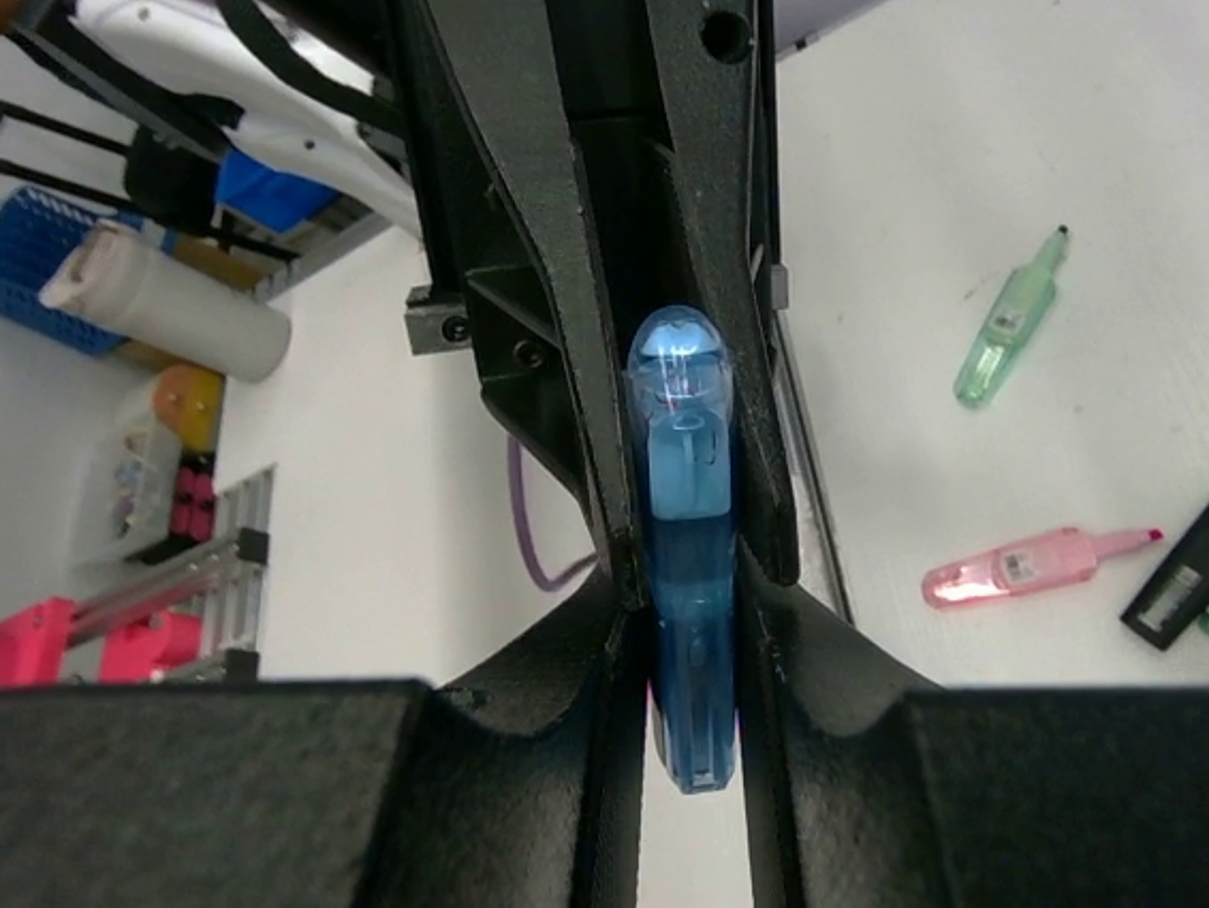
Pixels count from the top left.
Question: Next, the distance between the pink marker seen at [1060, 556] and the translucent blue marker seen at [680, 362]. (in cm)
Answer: Best guess: 37.0 centimeters.

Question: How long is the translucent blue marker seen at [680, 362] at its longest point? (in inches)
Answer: About 2.6 inches.

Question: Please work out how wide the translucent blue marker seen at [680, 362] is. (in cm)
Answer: Around 1.1 centimeters across.

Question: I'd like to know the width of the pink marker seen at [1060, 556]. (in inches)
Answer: Somewhere near 1.0 inches.

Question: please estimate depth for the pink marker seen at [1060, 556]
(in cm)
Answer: About 41.4 centimeters.

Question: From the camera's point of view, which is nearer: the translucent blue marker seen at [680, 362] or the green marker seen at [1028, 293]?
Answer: Pretty sure it's the translucent blue marker.

